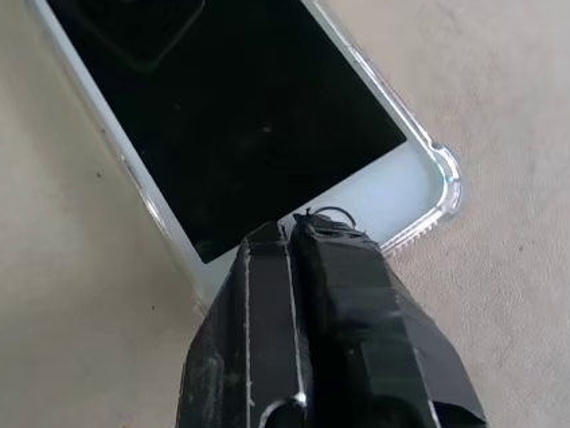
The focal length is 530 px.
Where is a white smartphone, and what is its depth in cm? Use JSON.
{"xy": [246, 116], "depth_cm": 11.0}
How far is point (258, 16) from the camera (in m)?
0.117
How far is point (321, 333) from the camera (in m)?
0.065
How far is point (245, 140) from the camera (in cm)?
10.7
